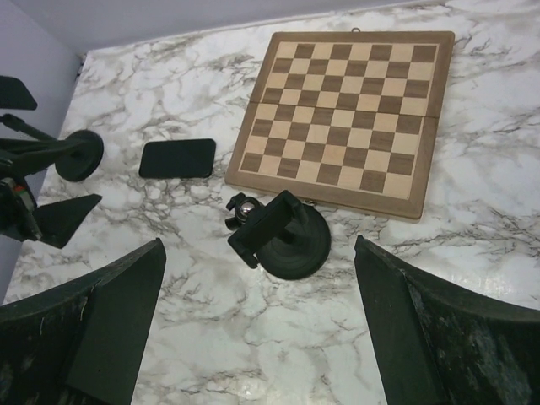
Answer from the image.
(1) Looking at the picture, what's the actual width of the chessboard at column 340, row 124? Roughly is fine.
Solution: about 29cm
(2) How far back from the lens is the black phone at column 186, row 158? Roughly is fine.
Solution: about 58cm
